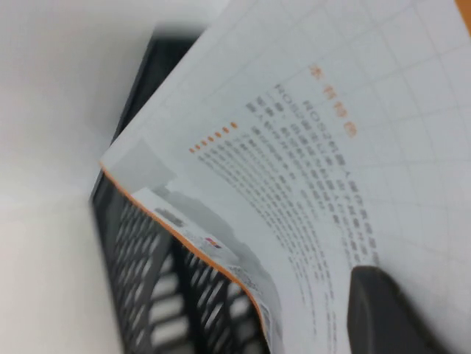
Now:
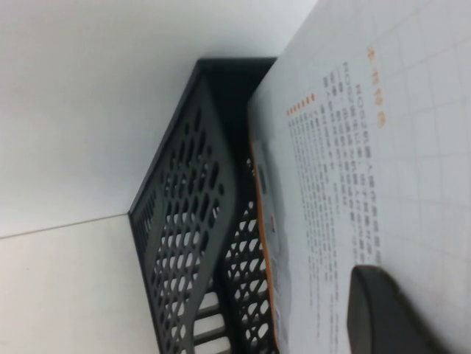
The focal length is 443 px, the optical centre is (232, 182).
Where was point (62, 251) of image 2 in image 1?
[23, 233]
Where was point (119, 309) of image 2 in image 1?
[82, 289]
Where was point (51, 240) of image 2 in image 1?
[12, 223]
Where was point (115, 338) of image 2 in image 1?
[78, 316]
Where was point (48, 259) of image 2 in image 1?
[10, 241]
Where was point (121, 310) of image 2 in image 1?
[84, 289]
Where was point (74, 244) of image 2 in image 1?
[36, 227]
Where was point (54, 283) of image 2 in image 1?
[16, 265]
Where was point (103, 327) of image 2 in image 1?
[66, 306]
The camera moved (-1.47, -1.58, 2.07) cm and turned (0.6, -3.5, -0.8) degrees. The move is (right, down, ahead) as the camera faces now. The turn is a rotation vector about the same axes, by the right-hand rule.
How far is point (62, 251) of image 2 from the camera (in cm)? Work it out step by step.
In image 1: (23, 233)
Lens distortion: small
Without the rotation = (23, 233) rotated by (-0.6, 3.5, 0.8) degrees = (54, 234)
Shift in y = 234 - 251 = -17 px
Pixels from centre = 234 - 182 = 52 px
Depth = (focal length * move down - pixels from centre * move ahead) / shift = (443 * (-1.58) - 52 * 2.07) / (-17) = (-699.94 - 107.64) / (-17) = -807.58 / (-17) = 47.5 cm
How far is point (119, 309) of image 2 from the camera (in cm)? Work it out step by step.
In image 1: (82, 289)
Lens distortion: small
Without the rotation = (82, 289) rotated by (-0.6, 3.5, 0.8) degrees = (110, 290)
Shift in y = 290 - 309 = -19 px
Pixels from centre = 290 - 182 = 108 px
Depth = (focal length * move down - pixels from centre * move ahead) / shift = (443 * (-1.58) - 108 * 2.07) / (-19) = (-699.94 - 223.56) / (-19) = -923.5 / (-19) = 48.6 cm
